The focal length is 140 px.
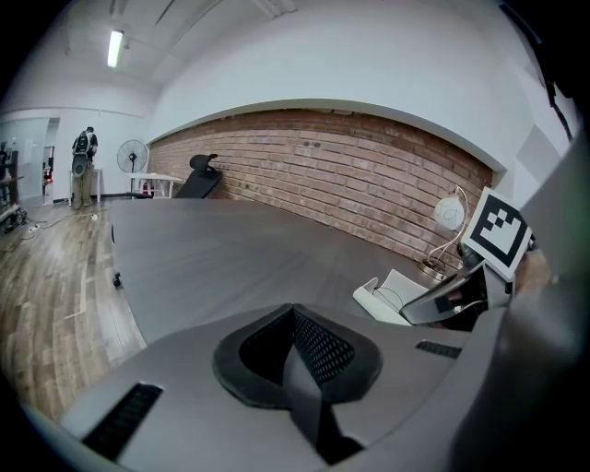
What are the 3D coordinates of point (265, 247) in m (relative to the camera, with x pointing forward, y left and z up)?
(0.308, 0.063, -0.022)

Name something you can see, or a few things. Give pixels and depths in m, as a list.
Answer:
- case (386,294): 0.230 m

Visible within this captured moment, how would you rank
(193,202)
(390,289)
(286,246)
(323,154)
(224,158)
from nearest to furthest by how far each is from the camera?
(390,289), (286,246), (193,202), (323,154), (224,158)

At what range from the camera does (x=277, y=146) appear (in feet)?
2.75

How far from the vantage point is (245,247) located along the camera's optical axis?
11.11 inches

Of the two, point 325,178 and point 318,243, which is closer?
point 318,243

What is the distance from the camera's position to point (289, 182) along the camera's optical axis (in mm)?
855

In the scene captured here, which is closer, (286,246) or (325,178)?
(286,246)

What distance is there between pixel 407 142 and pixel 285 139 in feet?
2.39

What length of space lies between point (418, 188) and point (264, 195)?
938 millimetres

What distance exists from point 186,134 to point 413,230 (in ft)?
8.46

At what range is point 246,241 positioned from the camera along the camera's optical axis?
1.022 feet

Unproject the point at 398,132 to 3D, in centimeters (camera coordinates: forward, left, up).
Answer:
(52.6, -55.9, 56.1)

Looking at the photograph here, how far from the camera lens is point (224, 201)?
67.3 cm

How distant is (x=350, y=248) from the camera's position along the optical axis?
49.5 cm

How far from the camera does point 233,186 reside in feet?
3.52

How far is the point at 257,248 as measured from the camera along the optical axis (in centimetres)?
29.3

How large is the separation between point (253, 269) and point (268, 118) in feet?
3.65
